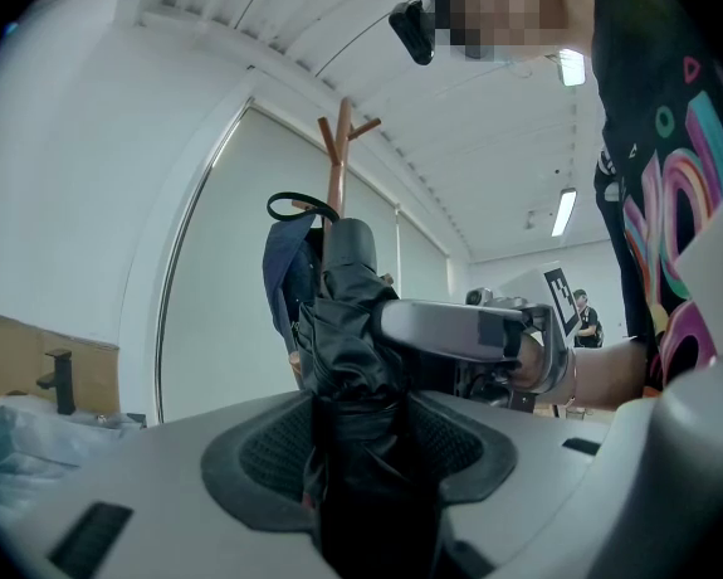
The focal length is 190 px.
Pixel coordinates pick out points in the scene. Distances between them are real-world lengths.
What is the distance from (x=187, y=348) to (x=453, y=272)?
4.009 m

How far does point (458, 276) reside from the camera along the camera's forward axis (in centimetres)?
354.6

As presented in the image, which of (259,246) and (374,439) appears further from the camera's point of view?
(259,246)

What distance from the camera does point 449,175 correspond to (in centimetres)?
210.5

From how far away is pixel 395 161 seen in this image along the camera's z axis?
181.7cm

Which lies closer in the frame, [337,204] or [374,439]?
[374,439]

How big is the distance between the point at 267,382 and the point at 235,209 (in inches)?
38.49

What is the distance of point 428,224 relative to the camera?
268.9cm

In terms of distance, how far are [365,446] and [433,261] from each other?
317.0 cm

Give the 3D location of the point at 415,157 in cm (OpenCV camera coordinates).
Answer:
(61.4, -151.5, 191.7)

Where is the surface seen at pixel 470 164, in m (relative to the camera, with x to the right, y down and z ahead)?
(1.295, -1.510, 1.877)

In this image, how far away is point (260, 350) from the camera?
932 mm

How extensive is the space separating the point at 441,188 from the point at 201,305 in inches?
111.94

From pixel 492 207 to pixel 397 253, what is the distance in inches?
75.72

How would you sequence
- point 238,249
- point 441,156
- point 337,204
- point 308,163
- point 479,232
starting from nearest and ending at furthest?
point 337,204 < point 238,249 < point 308,163 < point 441,156 < point 479,232

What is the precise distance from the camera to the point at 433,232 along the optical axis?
2847mm

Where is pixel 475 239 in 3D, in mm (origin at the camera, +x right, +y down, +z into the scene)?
(2377, -1058, 3581)

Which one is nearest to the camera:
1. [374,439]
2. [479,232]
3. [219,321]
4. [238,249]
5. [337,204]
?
[374,439]

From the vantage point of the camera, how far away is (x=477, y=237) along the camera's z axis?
11.405 feet

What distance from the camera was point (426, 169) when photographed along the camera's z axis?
6.760ft

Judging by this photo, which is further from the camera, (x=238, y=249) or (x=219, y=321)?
(x=238, y=249)

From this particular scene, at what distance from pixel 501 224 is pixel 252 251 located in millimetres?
3818

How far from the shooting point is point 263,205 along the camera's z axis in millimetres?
1038
